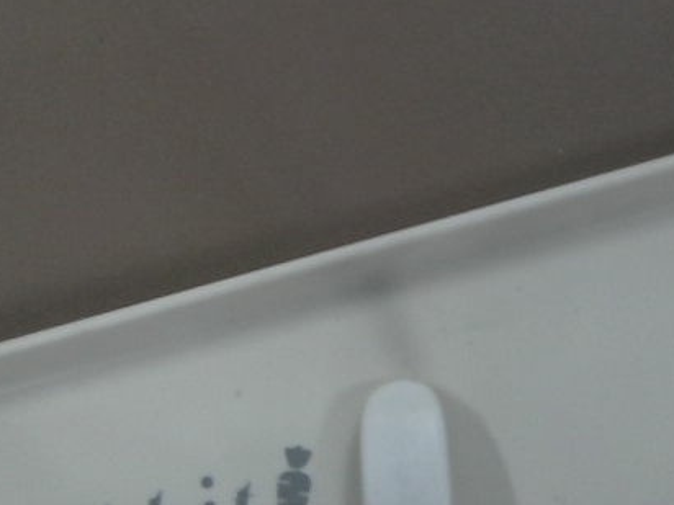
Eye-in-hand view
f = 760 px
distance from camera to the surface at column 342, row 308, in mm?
Close to 162mm.
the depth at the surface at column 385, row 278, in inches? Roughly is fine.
6in from the camera.
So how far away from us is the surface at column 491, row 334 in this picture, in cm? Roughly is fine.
That's 16cm.
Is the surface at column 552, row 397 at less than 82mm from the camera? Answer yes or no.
No
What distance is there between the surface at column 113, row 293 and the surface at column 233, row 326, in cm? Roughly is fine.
They're about 3cm apart.
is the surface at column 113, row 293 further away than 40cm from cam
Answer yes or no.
No
